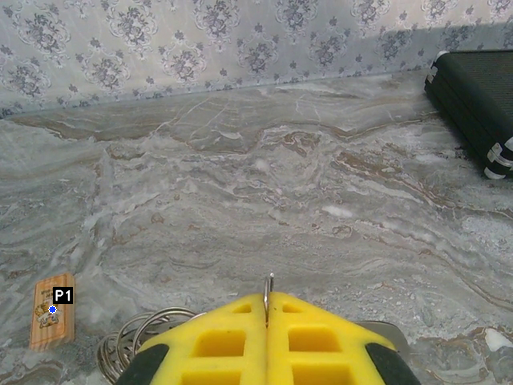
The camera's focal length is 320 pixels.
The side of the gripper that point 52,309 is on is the left.
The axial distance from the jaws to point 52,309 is 13 cm.
